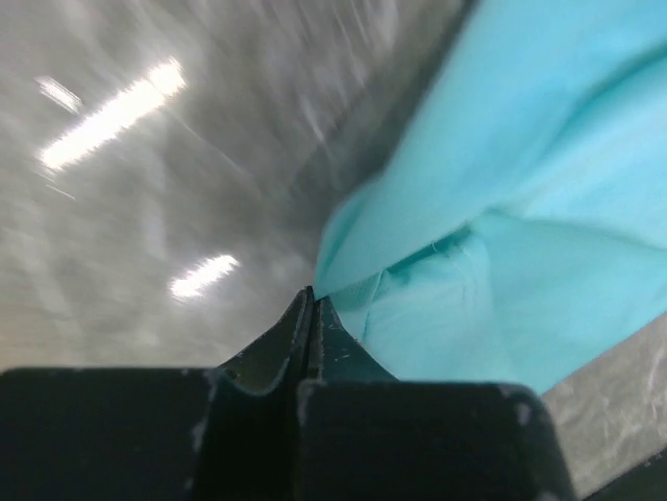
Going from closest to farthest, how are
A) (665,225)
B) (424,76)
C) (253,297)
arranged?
(424,76) → (253,297) → (665,225)

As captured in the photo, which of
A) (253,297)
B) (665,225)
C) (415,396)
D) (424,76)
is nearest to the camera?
(415,396)

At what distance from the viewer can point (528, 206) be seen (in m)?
0.197

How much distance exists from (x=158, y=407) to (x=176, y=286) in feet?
0.509

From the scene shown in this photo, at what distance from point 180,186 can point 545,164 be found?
16.2 cm

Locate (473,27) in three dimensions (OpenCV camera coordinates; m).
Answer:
(0.056, -0.089, 0.160)

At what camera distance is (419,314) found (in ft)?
0.694

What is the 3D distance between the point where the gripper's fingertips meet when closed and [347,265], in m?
0.032

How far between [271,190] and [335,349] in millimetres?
96

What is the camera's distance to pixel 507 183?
188 mm

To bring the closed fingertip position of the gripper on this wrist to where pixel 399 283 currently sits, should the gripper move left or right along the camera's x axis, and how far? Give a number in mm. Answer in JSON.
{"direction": "right", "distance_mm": 39}

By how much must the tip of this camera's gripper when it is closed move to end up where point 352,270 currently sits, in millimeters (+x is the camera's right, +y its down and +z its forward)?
(15, -10, 27)

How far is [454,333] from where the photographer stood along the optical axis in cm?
22.3

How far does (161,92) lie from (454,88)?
0.377 ft

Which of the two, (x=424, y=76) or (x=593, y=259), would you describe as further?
(x=593, y=259)

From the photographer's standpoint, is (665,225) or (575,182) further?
(665,225)

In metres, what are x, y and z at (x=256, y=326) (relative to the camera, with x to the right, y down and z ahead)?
(-0.036, 0.035, 0.195)

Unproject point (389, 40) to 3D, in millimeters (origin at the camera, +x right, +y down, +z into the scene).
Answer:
(22, -83, 157)

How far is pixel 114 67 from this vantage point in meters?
0.140

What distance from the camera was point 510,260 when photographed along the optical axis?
0.696ft

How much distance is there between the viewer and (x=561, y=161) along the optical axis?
18.8 centimetres

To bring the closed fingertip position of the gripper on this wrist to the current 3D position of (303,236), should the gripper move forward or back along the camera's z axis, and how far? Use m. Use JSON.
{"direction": "forward", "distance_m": 0.033}

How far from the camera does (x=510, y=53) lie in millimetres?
166

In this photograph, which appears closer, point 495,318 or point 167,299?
point 167,299

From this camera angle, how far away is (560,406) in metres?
0.278

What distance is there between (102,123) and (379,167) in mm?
109

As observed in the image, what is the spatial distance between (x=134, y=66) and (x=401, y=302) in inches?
5.96
